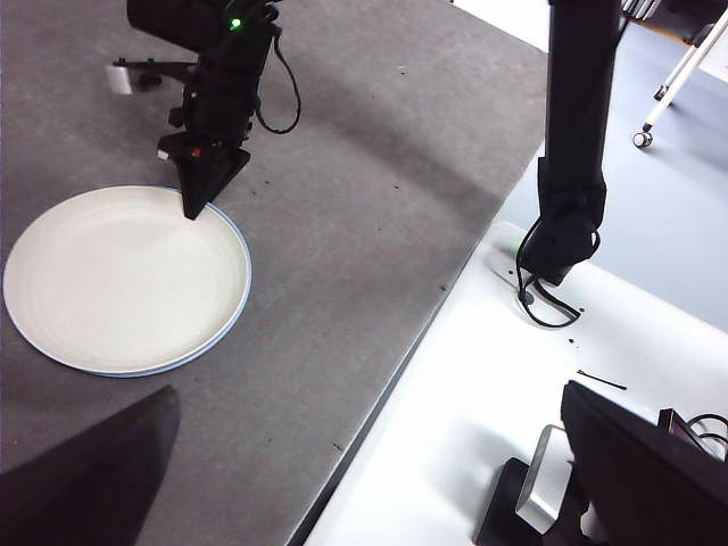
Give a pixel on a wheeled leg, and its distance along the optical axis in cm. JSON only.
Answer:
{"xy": [648, 137], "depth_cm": 221.1}

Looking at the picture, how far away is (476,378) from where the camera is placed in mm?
526

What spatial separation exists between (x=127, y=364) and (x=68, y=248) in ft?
0.466

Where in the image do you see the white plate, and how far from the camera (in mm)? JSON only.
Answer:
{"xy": [120, 279], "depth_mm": 506}

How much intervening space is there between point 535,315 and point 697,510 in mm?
529

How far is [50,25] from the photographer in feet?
2.349

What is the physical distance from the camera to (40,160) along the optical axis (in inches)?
22.69

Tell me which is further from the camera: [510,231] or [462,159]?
[462,159]

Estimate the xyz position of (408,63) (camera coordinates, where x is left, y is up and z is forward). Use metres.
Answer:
(-0.060, 0.346, 0.852)

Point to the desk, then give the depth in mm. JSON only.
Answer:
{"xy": [341, 148], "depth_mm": 695}

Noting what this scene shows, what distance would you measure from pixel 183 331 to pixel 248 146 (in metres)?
0.277

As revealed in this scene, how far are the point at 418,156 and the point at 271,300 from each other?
31.6 centimetres

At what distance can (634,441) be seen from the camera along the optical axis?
0.298 feet

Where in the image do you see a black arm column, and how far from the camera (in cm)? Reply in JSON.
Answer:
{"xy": [569, 216], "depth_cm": 53.3}

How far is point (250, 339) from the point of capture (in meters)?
0.503

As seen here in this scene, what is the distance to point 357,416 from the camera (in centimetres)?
48.0

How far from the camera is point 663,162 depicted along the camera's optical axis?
2.153m

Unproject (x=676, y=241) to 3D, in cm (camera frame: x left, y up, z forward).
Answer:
(-109.1, 11.4, 186.7)

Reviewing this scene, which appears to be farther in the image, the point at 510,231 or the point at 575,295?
the point at 510,231

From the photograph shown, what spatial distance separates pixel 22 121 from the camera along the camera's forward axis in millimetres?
606
